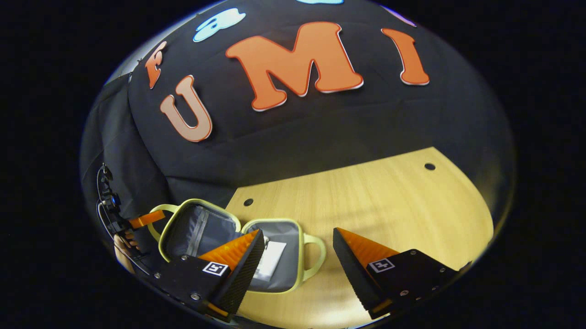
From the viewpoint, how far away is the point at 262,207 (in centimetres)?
60.3

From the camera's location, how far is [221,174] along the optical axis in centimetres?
67.6

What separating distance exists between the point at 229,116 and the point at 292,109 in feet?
0.732

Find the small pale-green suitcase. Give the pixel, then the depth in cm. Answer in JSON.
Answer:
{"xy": [299, 246], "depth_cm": 34.0}

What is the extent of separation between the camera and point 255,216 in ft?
1.858

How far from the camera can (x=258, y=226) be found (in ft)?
1.446

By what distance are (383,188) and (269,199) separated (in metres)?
0.474

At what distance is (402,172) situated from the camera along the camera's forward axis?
0.494 m

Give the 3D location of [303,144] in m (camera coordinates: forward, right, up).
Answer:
(0.542, 0.037, 0.104)

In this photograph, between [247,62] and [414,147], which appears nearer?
[247,62]

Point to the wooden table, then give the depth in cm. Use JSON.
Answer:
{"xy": [380, 205], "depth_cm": 42.1}

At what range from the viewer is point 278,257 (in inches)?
13.58

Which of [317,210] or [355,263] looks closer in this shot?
[355,263]

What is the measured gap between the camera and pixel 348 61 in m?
0.300

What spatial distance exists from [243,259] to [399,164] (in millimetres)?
684

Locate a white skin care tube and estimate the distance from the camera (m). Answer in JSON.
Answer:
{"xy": [271, 257], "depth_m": 0.343}

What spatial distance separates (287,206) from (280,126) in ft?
1.131

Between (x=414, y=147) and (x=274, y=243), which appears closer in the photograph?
(x=274, y=243)

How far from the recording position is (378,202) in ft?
1.430

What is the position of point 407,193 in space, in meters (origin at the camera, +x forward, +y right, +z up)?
(0.407, 0.405, -0.101)
